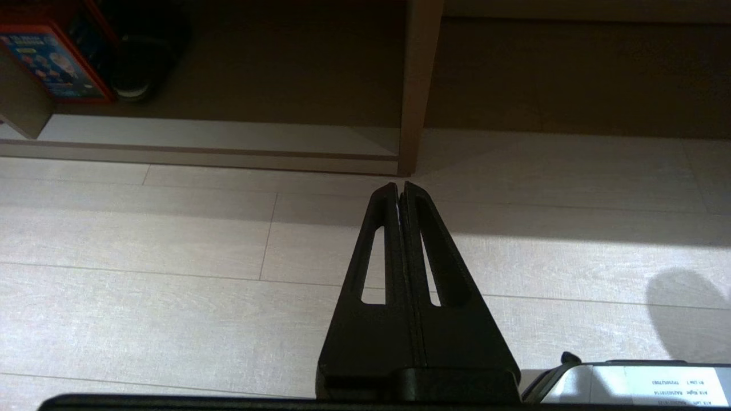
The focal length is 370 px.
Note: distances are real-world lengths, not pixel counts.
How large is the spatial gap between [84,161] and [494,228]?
93.1cm

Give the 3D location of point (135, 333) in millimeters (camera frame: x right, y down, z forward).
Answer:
(-432, 233, 686)

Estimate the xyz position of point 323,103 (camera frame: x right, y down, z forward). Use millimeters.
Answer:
(-97, -230, 815)

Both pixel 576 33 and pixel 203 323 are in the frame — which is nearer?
pixel 203 323

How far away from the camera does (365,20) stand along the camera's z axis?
92.9 cm

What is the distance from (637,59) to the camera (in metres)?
0.937

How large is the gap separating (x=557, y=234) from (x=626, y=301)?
16.6cm

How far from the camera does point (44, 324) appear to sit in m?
0.701

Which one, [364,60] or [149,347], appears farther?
[364,60]

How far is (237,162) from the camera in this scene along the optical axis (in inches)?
31.88

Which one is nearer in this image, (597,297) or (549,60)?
(597,297)

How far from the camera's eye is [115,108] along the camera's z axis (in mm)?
820

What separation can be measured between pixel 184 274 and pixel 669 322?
0.908 metres

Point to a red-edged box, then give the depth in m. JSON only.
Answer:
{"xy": [51, 63], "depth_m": 0.733}

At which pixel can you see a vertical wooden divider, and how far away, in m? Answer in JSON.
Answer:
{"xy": [417, 85], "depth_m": 0.579}

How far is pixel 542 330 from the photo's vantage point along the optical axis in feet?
2.189

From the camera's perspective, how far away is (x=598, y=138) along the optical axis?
2.755ft

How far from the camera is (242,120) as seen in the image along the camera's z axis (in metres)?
0.798

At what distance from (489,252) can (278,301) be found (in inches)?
16.42
